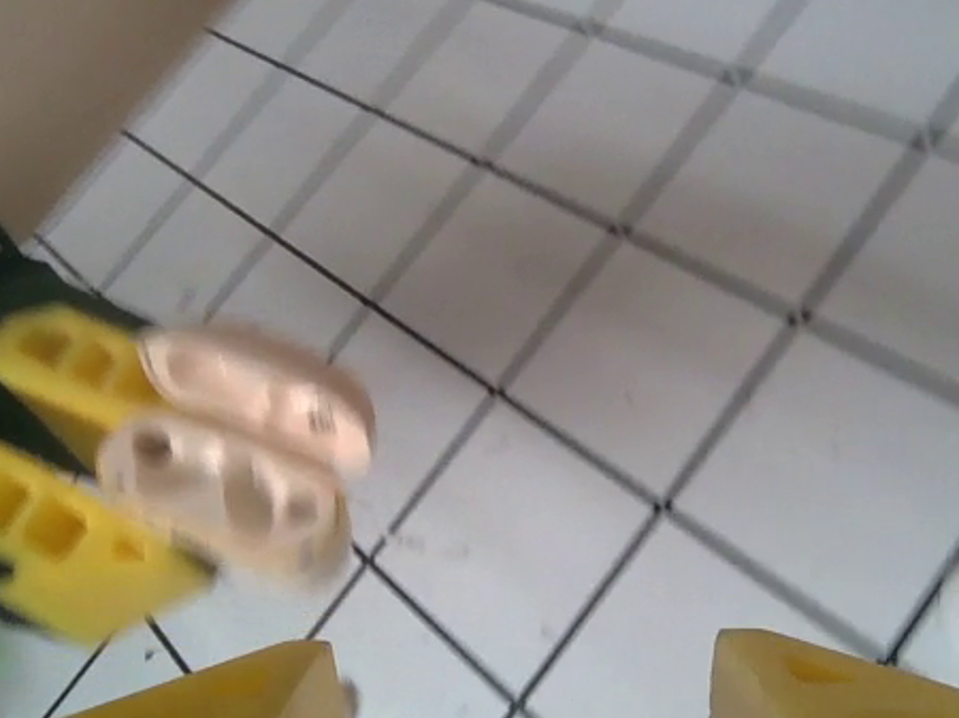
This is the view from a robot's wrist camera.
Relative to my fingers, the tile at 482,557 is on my left.
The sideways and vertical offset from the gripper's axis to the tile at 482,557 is 12 millimeters to the left and 169 millimeters down.
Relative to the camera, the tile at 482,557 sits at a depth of 374 millimeters.
